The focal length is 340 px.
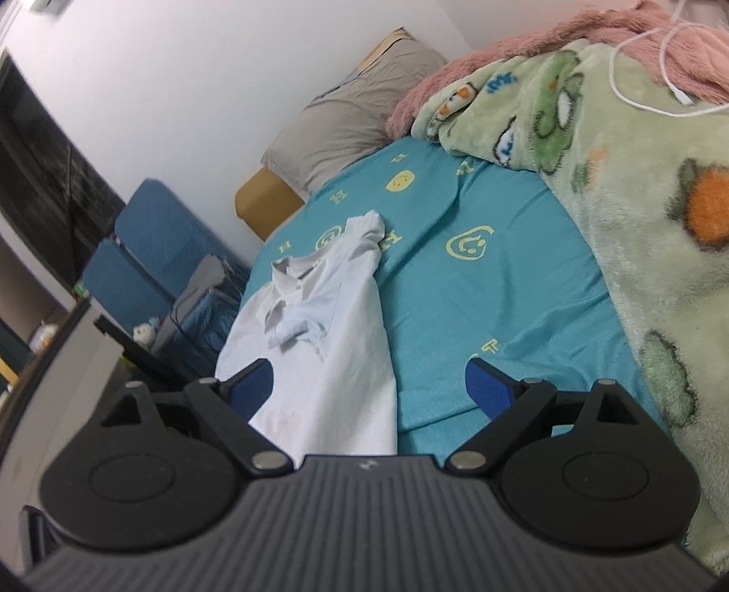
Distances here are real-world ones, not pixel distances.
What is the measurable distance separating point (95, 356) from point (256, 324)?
523 millimetres

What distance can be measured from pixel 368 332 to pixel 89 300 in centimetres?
85.7

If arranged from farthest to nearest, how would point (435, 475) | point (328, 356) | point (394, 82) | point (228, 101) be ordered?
point (228, 101)
point (394, 82)
point (328, 356)
point (435, 475)

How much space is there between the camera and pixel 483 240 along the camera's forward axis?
443 mm

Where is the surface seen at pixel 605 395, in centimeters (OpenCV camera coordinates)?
(6.4, 3.0, 7.2)

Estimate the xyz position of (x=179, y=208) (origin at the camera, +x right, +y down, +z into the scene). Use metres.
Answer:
(-0.813, -0.321, 1.256)

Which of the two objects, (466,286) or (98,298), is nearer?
(466,286)

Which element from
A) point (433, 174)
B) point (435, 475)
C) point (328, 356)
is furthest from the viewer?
point (433, 174)

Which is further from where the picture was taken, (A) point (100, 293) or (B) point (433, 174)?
(A) point (100, 293)

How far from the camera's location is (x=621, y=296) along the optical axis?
0.704 feet

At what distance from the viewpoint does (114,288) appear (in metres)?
1.321

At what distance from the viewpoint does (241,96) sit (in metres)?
1.070

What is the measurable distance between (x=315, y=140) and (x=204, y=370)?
3.071ft

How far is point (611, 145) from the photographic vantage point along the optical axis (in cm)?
20.8

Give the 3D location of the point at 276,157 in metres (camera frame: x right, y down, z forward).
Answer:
(-0.318, -0.426, 1.063)

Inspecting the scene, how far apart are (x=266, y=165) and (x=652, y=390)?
1216 millimetres

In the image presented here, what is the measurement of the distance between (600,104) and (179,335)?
1.284 metres

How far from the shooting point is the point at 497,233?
0.429 m

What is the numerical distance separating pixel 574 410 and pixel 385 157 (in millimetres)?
902

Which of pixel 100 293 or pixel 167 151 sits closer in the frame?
pixel 167 151

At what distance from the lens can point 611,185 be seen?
0.204 m

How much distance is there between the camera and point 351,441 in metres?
0.291

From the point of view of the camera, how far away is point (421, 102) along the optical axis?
0.737 meters
